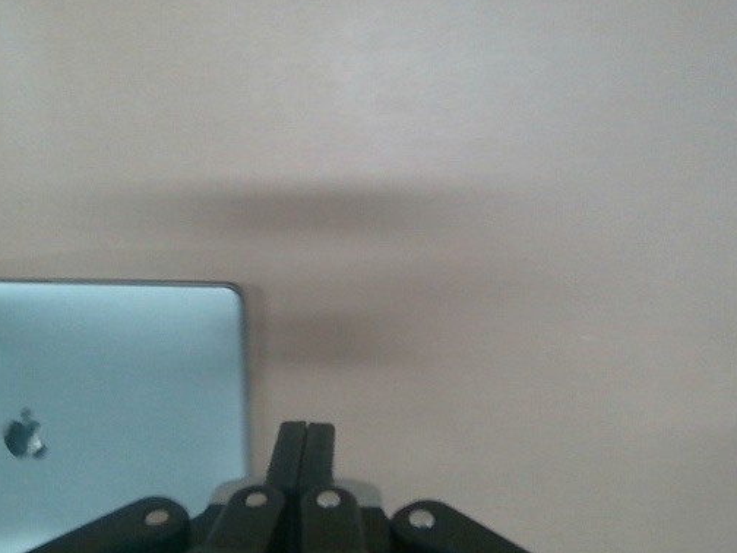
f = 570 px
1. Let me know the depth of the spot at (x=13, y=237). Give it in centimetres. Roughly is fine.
The camera is 36 centimeters from the spot at (x=13, y=237).
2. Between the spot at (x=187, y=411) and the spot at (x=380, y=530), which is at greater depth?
Farther: the spot at (x=187, y=411)
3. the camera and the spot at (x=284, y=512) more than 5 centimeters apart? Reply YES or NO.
YES
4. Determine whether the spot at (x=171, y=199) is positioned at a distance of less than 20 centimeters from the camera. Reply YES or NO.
NO
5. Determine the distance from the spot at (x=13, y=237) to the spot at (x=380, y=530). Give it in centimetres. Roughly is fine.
34 centimeters or so.
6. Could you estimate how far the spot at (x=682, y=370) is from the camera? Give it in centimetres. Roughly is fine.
I'd estimate 38 centimeters.
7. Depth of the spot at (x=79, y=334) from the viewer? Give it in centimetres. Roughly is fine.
Somewhere near 36 centimeters.
